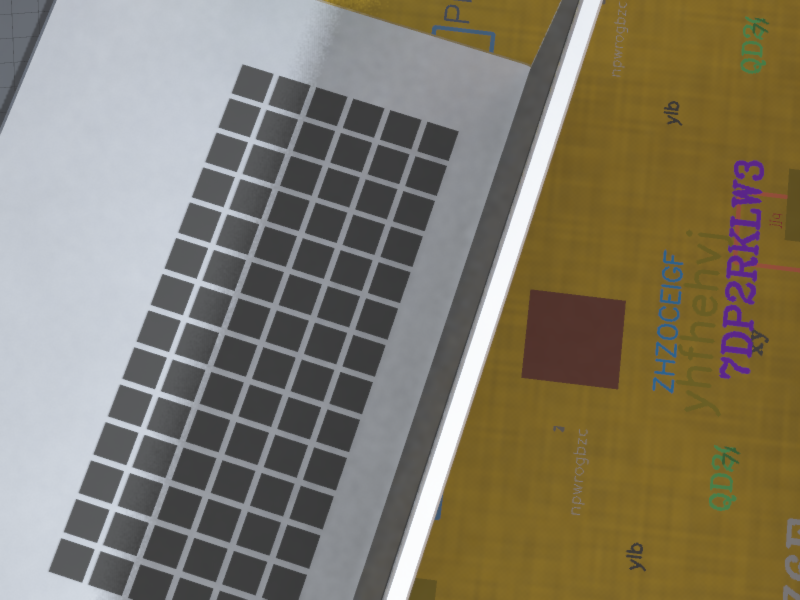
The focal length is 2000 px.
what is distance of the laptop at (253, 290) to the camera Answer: Approx. 94.5 centimetres
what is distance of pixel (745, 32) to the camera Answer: Approx. 100.6 centimetres
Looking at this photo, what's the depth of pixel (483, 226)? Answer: Approx. 89.1 centimetres
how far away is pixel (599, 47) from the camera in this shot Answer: Approx. 100.2 centimetres
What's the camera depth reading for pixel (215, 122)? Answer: Approx. 97.1 centimetres
